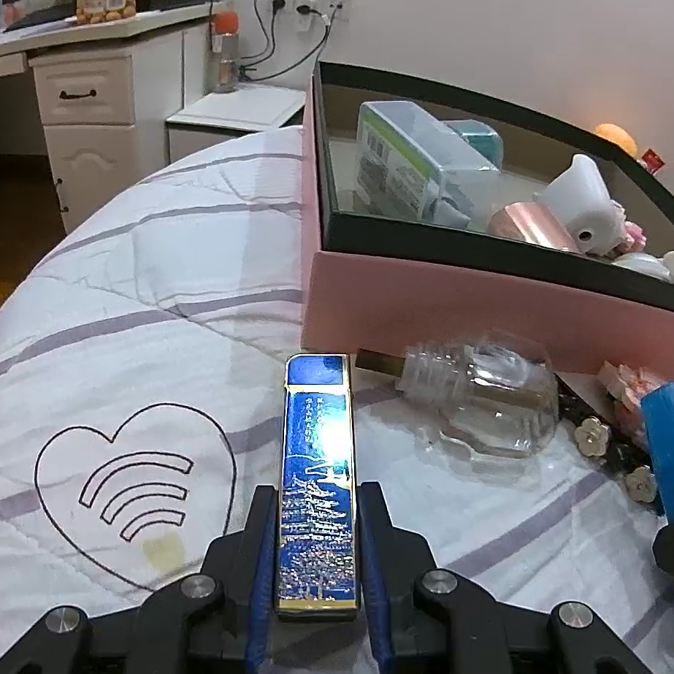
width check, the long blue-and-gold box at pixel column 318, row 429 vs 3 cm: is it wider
No
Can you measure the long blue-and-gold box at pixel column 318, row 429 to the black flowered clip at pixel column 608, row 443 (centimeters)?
11.9 cm
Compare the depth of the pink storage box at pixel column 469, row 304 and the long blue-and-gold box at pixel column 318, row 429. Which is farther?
The pink storage box
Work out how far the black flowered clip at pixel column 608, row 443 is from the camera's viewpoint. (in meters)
0.150 m
